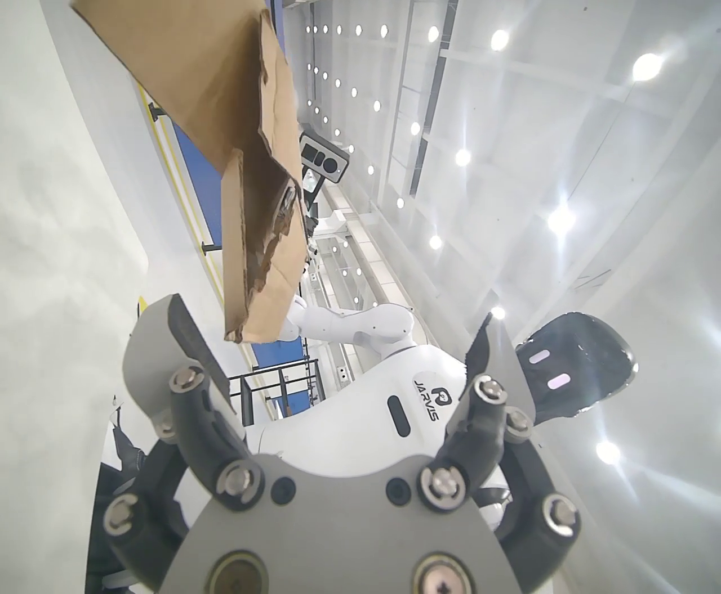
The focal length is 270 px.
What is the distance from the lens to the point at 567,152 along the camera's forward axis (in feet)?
8.947

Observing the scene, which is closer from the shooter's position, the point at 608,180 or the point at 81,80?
the point at 81,80

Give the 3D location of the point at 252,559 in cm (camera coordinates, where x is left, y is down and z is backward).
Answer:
(1.7, 4.7, -4.6)

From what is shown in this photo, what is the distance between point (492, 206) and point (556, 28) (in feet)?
6.366

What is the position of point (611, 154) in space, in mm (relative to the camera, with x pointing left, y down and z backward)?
(-2579, -1423, -2394)

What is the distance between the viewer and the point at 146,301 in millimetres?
1734

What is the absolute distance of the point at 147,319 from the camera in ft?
0.303

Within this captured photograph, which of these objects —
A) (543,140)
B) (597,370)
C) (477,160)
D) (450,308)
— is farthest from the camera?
(450,308)

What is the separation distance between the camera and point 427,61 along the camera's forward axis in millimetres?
3955

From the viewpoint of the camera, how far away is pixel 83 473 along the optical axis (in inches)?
12.30

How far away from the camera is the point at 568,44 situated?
237.8 cm

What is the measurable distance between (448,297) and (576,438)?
2686mm

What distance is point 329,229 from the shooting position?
6517mm

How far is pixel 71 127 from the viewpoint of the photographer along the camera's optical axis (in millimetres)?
383

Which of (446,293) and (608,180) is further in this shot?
(446,293)

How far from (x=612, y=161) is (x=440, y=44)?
9.812 ft

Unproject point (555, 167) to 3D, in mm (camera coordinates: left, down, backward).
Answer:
(-2352, -1500, -2876)

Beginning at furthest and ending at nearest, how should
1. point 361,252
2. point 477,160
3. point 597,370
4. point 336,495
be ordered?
point 361,252 → point 477,160 → point 597,370 → point 336,495

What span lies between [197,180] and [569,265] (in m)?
4.216

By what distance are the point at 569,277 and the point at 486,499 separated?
362.5 centimetres

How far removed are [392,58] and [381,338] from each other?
593.6 centimetres

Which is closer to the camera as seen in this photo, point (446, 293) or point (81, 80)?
point (81, 80)

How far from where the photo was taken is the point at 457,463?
0.211ft
